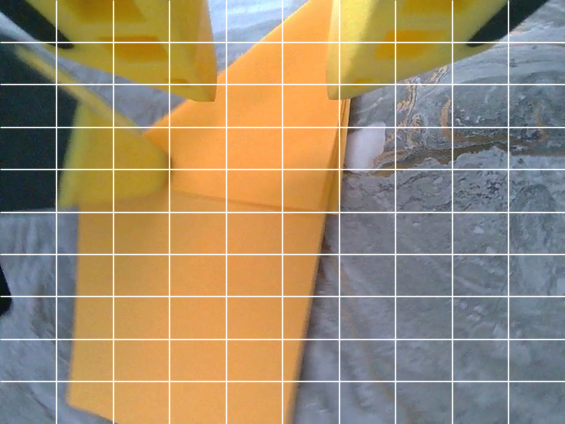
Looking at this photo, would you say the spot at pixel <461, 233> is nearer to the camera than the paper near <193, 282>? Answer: Yes.
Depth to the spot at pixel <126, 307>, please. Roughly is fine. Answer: About 0.15 m.
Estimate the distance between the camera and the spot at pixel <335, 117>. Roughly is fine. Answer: About 0.13 m.
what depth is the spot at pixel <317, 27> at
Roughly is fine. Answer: About 0.13 m.
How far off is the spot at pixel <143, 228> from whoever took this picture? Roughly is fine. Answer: About 0.15 m.
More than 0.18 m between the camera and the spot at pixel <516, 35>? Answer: No.
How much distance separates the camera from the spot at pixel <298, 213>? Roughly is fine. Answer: About 0.13 m.
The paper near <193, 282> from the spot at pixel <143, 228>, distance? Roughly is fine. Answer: About 0.03 m.
